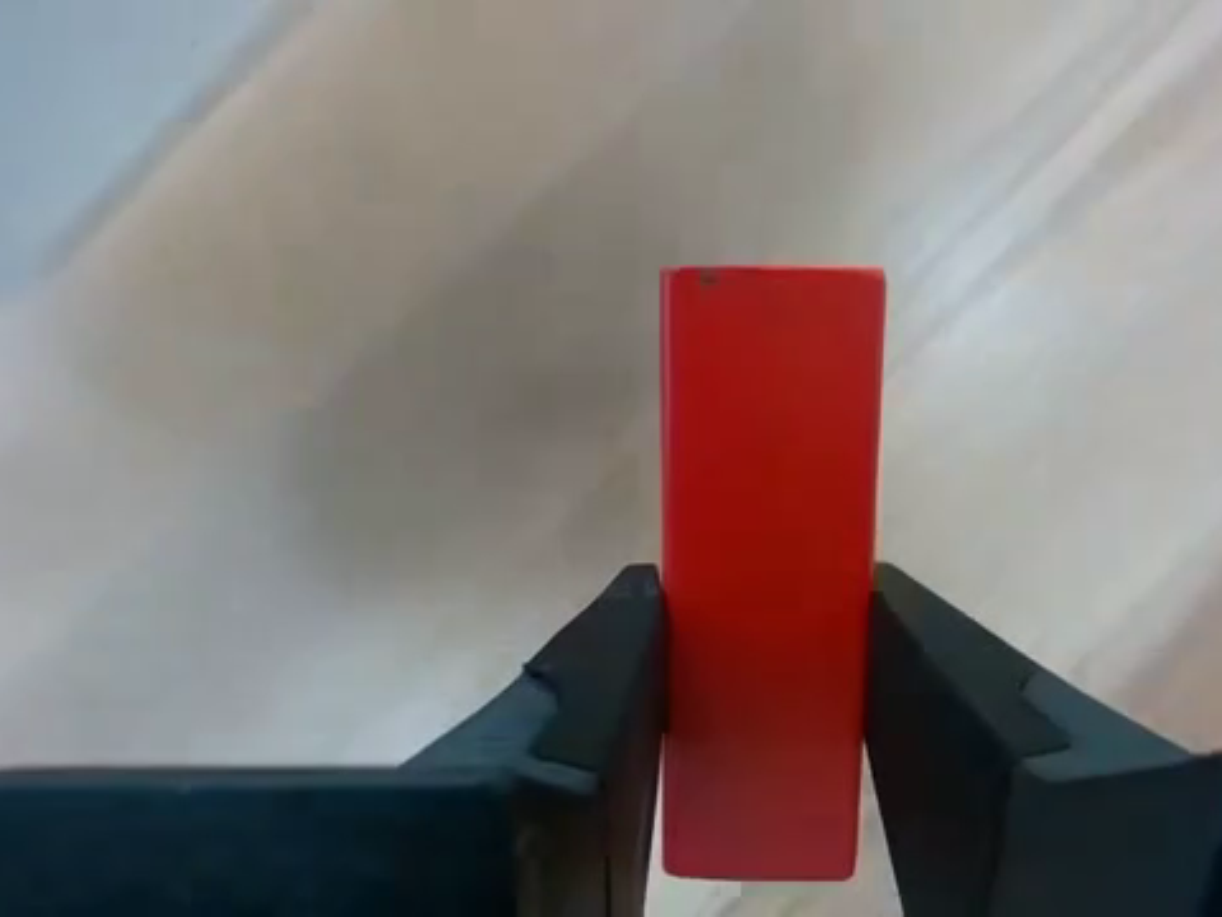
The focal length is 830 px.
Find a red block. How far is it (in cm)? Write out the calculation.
Pixel: (772, 329)
Edge pixels: (663, 573), (871, 573)
Size in pixels = 871 - 663 = 208 px
True size: about 2.4 cm
Depth = focal length * true size / size in pixels = 830 * 2.4 / 208 = 9.6 cm
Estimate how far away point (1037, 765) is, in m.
0.063
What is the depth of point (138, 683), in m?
0.146
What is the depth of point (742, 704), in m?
0.096
